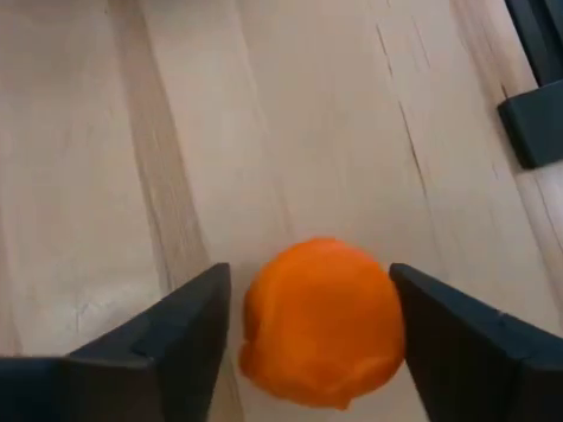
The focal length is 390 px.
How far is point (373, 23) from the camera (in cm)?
13.8
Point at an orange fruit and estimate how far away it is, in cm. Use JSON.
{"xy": [321, 356], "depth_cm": 8.5}
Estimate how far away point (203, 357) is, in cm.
7.8
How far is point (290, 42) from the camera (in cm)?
13.5
